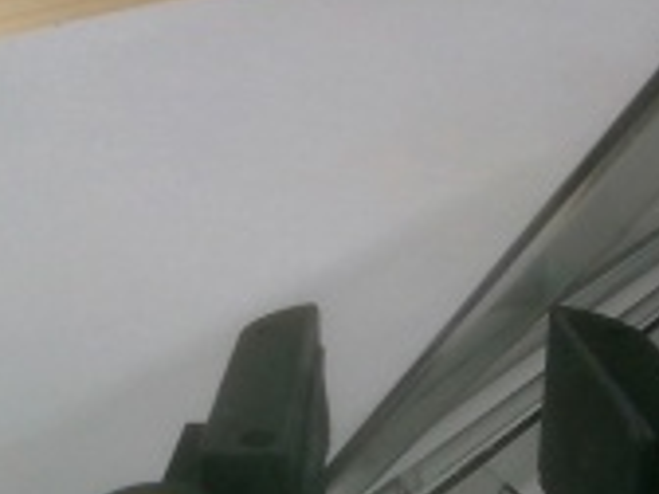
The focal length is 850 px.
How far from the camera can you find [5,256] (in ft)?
0.807

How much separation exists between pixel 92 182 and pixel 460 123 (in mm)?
142

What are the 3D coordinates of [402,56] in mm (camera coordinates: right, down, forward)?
(31, -80, 371)

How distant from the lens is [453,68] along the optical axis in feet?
1.213

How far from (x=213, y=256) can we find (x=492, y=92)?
159mm

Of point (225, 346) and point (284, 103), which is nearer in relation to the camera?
point (225, 346)

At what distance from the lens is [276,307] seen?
0.244m

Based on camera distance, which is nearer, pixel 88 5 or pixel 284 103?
pixel 284 103

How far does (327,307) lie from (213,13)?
0.181 meters

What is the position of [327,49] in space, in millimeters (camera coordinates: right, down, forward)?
(-1, -82, 368)

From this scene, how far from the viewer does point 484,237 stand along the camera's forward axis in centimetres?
28.2

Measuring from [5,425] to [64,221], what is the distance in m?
0.078

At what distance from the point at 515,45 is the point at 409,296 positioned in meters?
0.186

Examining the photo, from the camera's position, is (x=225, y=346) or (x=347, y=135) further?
(x=347, y=135)

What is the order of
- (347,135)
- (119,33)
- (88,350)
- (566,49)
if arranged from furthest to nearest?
(566,49) > (119,33) > (347,135) > (88,350)

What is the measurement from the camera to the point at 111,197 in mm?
273

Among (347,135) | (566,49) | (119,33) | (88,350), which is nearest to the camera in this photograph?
(88,350)

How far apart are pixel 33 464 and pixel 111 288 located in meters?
0.061

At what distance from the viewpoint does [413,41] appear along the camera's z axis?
0.383 m

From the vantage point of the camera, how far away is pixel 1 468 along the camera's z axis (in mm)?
192

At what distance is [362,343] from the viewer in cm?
23.7

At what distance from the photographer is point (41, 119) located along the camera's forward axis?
0.299 m

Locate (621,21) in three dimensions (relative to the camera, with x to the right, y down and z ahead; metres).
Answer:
(0.146, -0.112, 0.432)
